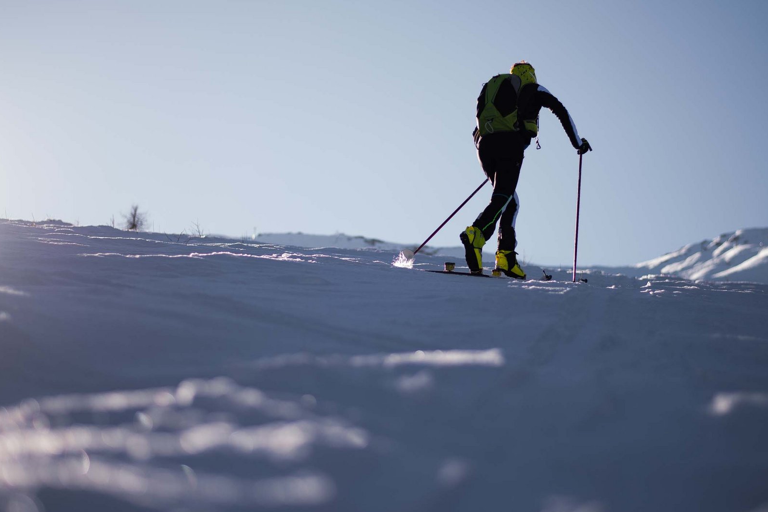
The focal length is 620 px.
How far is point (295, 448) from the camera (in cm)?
175.1
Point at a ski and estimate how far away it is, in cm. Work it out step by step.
Pixel: (460, 273)
Endpoints: (418, 269), (501, 277)
Size in pixels = √((501 - 418)² + (277 - 269)²) = 83 px
True size ≈ 61.3 cm
Distance from the camera = focal length · true size / size in pixels = 620 · 61.3 / 83 = 457.9 cm
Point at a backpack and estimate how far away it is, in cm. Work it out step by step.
Pixel: (502, 107)
Endpoints: (492, 76), (509, 131)
Size in pixels = √((509 - 492)² + (131 - 76)²) = 58 px
True size ≈ 46.1 cm
Distance from the camera = focal length · true size / size in pixels = 620 · 46.1 / 58 = 492.8 cm
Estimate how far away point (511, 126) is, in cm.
498.3
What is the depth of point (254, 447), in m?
1.752
